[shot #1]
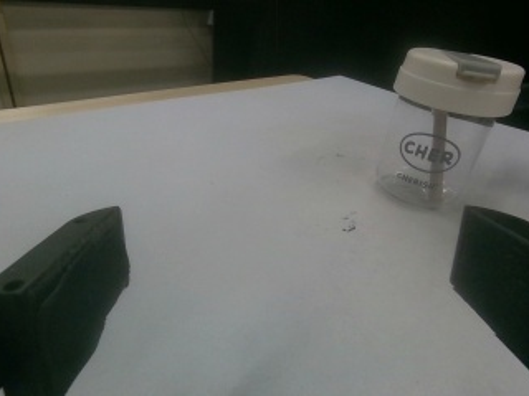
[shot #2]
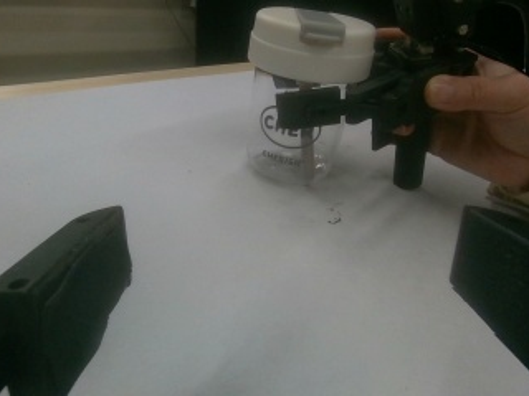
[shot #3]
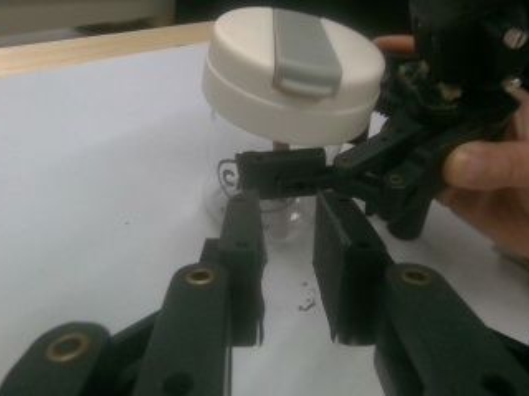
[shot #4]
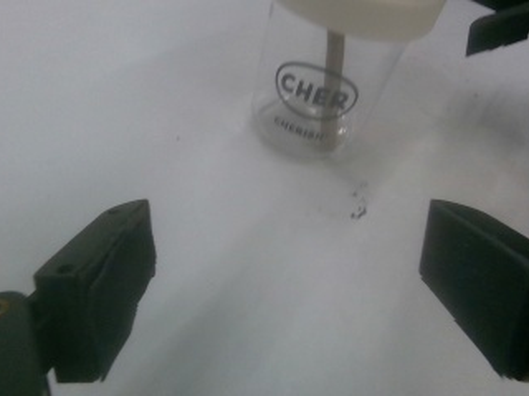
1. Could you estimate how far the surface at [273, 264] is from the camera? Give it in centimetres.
17.5 cm
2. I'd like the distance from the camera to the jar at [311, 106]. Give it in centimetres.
18.8 cm
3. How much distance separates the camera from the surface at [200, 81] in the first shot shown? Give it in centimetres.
188.2 cm
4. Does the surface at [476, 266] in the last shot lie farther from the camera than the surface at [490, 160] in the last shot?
no
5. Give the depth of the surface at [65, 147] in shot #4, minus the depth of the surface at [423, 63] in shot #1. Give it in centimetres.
-6.1 cm
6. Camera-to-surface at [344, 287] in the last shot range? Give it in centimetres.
17.5 cm
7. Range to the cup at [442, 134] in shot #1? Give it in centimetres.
26.8 cm
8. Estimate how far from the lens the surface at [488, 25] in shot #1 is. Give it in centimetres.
70.2 cm
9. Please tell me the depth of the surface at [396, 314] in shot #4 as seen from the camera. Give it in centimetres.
17.2 cm
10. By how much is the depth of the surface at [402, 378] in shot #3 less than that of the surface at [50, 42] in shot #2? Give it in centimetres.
124.2 cm
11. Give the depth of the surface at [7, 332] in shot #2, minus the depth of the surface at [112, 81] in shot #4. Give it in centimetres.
-18.3 cm
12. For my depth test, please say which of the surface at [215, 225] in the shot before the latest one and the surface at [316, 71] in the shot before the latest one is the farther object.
the surface at [215, 225] in the shot before the latest one
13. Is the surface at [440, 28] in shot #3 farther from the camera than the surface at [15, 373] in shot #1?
yes
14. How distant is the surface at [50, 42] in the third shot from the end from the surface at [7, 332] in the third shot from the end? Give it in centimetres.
158.5 cm
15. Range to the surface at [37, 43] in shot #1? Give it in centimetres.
124.3 cm
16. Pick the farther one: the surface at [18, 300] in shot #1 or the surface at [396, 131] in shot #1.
the surface at [396, 131] in shot #1
